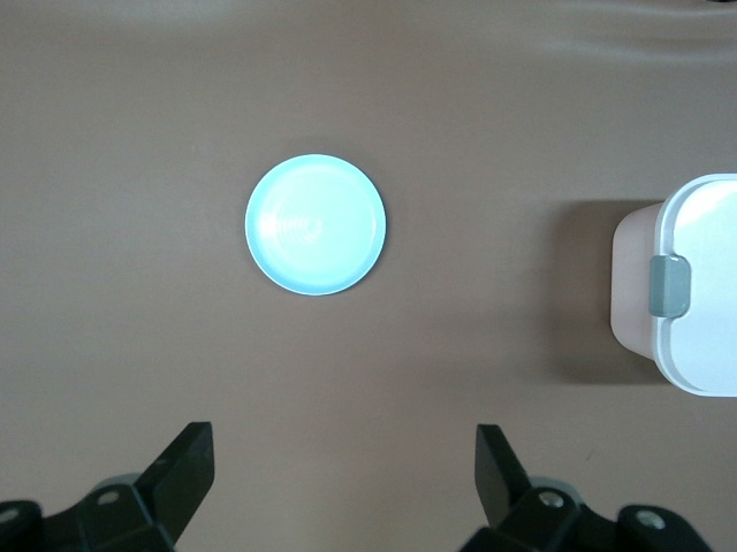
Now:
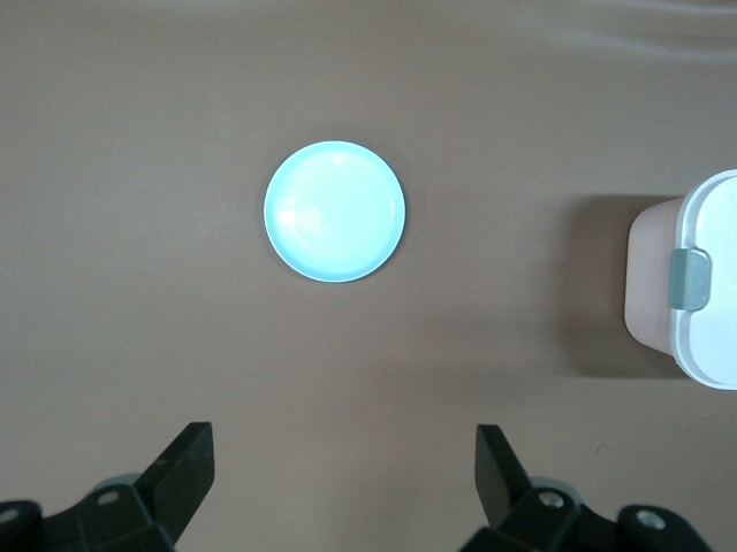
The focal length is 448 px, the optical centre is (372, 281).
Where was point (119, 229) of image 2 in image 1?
[103, 247]
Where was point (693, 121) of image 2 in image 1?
[675, 124]
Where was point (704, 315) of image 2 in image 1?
[684, 322]
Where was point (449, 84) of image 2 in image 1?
[428, 94]
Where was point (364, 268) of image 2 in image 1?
[345, 281]
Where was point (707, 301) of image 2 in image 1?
[687, 308]
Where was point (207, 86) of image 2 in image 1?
[187, 103]
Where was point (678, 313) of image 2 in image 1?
[659, 320]
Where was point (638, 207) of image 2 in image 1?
[622, 212]
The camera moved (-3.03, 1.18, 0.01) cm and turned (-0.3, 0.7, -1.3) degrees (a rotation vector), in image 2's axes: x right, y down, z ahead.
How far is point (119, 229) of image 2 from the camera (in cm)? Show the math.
In image 1: (103, 247)
Lens distortion: small
Corrected for the turn = (103, 247) rotated by (0.3, -0.7, 1.3) degrees = (96, 238)
Parallax in x = 96 − 119 = -23 px
Pixels from centre = 96 − 372 = -276 px
Depth = (focal length × move right − pixels from centre × move ahead) / parallax = (448 × (-3.03) − (-276) × 0.01) / (-23) = (-1357.44 − (-2.76)) / (-23) = -1354.68 / (-23) = 58.9 cm
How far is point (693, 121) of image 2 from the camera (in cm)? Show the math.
In image 1: (675, 124)
Lens distortion: small
Corrected for the turn = (675, 124) rotated by (0.3, -0.7, 1.3) degrees = (671, 129)
Parallax in x = 671 − 693 = -22 px
Pixels from centre = 671 − 372 = 299 px
Depth = (focal length × move right − pixels from centre × move ahead) / parallax = (448 × (-3.03) − 299 × 0.01) / (-22) = (-1357.44 − 2.99) / (-22) = -1360.43 / (-22) = 61.8 cm
